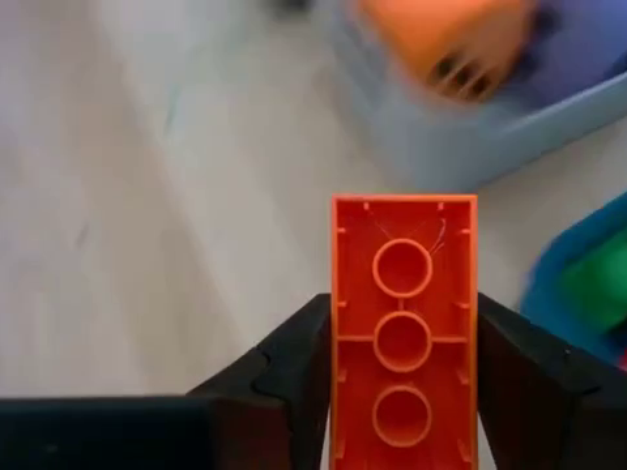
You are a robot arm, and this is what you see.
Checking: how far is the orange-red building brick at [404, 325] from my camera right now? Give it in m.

0.10

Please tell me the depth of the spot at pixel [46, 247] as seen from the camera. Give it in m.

0.25

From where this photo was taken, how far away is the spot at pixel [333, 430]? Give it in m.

0.09

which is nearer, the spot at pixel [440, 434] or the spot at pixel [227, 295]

spot at pixel [440, 434]

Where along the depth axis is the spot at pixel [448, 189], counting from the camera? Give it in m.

0.22

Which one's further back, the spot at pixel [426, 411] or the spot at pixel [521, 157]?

spot at pixel [521, 157]

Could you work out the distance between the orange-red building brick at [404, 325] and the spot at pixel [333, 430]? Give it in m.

0.03

